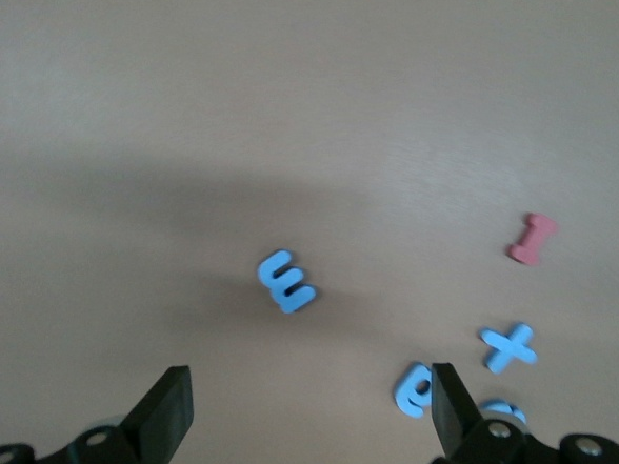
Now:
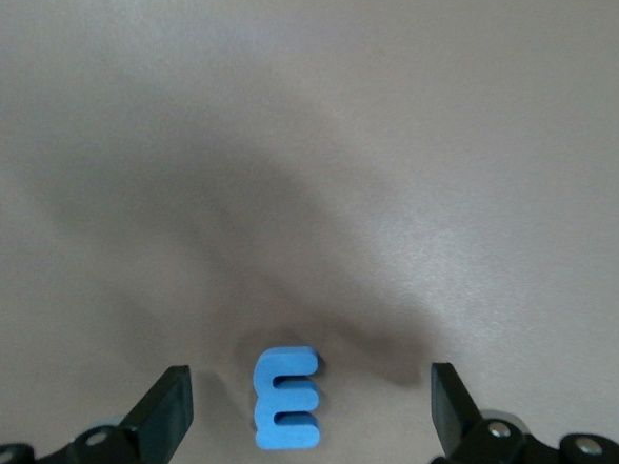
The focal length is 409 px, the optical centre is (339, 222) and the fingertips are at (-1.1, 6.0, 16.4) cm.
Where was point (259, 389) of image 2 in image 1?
[268, 283]
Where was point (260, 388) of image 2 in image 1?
[269, 282]
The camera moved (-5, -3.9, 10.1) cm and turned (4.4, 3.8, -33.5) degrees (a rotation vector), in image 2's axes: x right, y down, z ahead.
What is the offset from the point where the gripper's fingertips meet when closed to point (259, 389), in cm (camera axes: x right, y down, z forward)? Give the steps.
Same point in image 1: (268, 283)
Lens distortion: small
With the camera's turn undone = (268, 283) rotated by (-4.4, -3.8, 33.5) degrees = (209, 256)
Shift in y = 256 - 389 = -133 px
Pixels from centre = 256 - 222 = 34 px
Depth = (focal length · move down - pixels from centre · move ahead) / shift = (409 · (-3.9) - 34 · 10.1) / (-133) = (-1595.1 - 343.4) / (-133) = -1938.5 / (-133) = 14.6 cm
Right of the camera = (x - centre x) · depth / focal length = (259 - 339) · 14.6 / 409 = -2.9 cm
Down from the camera = (y - centre y) · depth / focal length = (389 - 222) · 14.6 / 409 = 6.0 cm
From the fingertips = (right, down, depth) - fingertips = (-2.9, 6.0, 14.6) - (-1.1, 6.0, 16.4) = (-1.8, 0.0, -1.8) cm
Between the fingers? yes
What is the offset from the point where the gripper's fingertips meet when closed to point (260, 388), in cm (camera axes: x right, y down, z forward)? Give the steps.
Same point in image 1: (269, 282)
Lens distortion: small
With the camera's turn undone = (269, 282) rotated by (-4.4, -3.8, 33.5) degrees = (210, 256)
Shift in y = 256 - 388 = -132 px
Pixels from centre = 256 - 222 = 34 px
Depth = (focal length · move down - pixels from centre · move ahead) / shift = (409 · (-3.9) - 34 · 10.1) / (-132) = (-1595.1 - 343.4) / (-132) = -1938.5 / (-132) = 14.7 cm
Right of the camera = (x - centre x) · depth / focal length = (260 - 339) · 14.7 / 409 = -2.8 cm
Down from the camera = (y - centre y) · depth / focal length = (388 - 222) · 14.7 / 409 = 6.0 cm
From the fingertips = (right, down, depth) - fingertips = (-2.8, 6.0, 14.7) - (-1.1, 6.0, 16.4) = (-1.7, 0.0, -1.7) cm
Between the fingers? yes
